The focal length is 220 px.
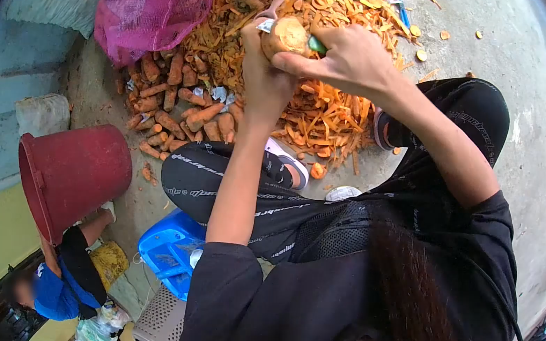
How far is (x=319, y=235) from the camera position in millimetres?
320

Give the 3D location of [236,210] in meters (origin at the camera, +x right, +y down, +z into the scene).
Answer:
(-0.051, 0.055, 0.291)

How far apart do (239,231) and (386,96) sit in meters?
0.26

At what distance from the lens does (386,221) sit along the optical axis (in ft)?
0.90

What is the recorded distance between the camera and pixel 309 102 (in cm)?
59.4

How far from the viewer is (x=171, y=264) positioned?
22.10 inches

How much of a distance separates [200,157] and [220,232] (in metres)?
0.12

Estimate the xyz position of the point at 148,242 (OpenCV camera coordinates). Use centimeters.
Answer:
(-34.6, 19.5, 49.9)

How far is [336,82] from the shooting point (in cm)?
19.3

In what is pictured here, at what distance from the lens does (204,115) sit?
686 mm

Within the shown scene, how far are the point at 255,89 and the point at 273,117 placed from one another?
0.04 m

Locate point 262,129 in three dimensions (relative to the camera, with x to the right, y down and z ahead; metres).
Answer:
(-0.013, -0.052, 0.264)

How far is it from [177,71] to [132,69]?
0.23 m

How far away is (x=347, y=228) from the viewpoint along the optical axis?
293 mm

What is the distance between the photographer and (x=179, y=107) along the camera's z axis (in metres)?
0.76

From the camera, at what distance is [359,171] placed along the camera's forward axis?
679mm

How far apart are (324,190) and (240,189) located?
0.48 m

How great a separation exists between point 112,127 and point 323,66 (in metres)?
1.09
